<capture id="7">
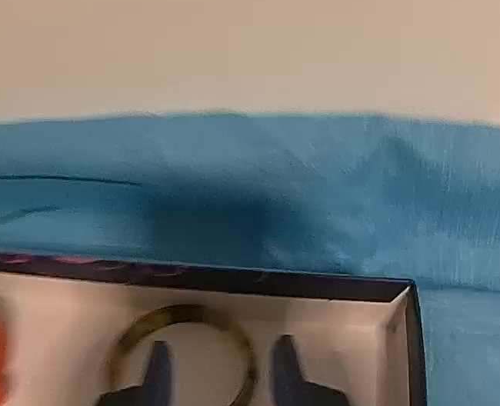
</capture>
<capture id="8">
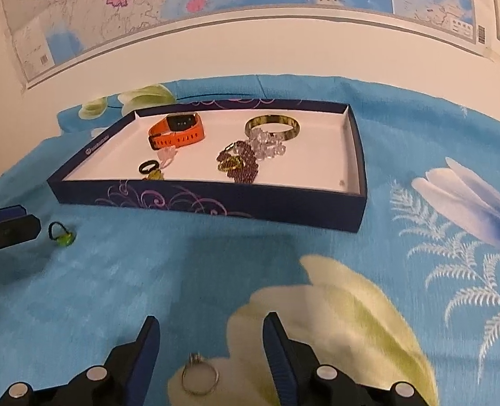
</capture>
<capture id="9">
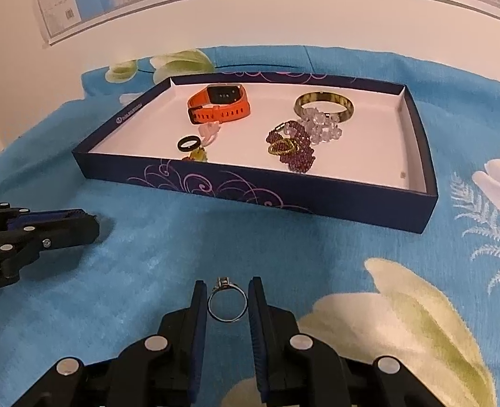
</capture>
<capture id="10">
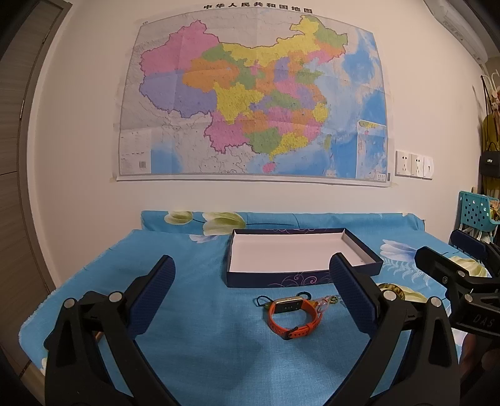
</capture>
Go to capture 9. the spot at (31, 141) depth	0.367 m
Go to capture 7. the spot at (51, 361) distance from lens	0.191 m
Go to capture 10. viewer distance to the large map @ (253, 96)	0.487 m
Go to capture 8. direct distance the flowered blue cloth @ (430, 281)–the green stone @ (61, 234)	0.297 m
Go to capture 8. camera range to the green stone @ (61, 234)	0.207 m
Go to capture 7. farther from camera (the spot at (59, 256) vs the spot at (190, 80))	The spot at (190, 80)
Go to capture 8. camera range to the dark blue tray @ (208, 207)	0.200 m
